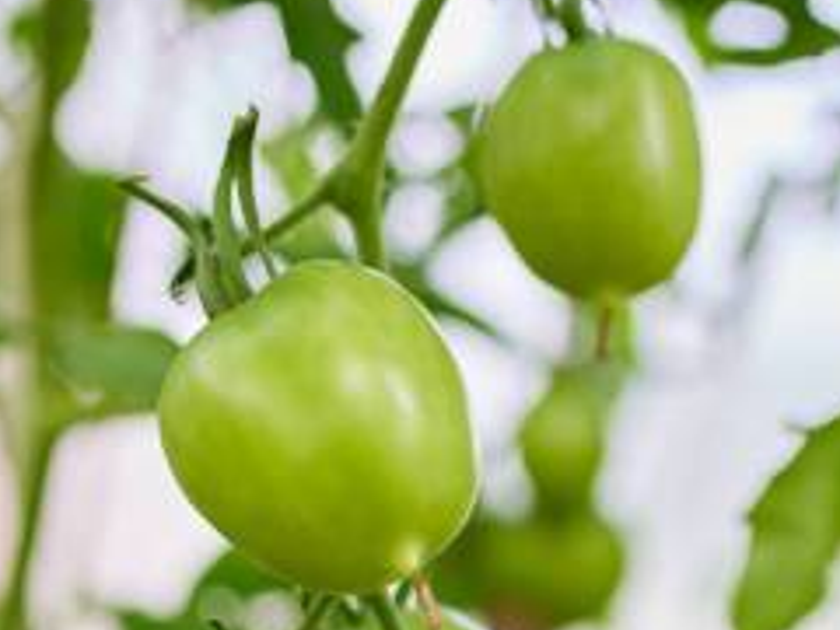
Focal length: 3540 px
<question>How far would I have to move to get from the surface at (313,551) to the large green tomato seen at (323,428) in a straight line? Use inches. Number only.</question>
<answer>1.0</answer>
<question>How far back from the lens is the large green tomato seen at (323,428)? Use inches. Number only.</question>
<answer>26.8</answer>
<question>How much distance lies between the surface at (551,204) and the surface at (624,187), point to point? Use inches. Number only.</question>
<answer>0.7</answer>
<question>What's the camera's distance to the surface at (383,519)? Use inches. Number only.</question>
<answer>27.3</answer>
